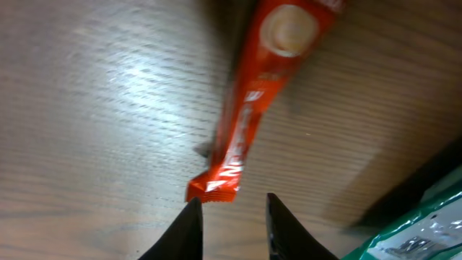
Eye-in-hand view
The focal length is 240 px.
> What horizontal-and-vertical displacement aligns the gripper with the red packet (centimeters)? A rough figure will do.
right by 2 cm, up by 7 cm
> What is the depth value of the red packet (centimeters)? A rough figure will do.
8 cm
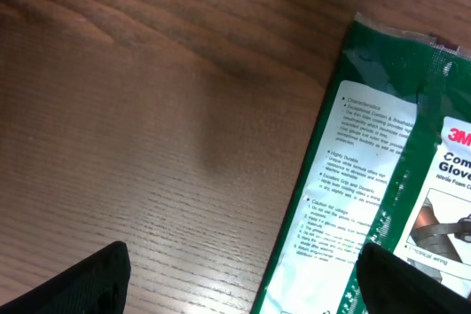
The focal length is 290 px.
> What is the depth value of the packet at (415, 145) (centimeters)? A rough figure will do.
18 cm
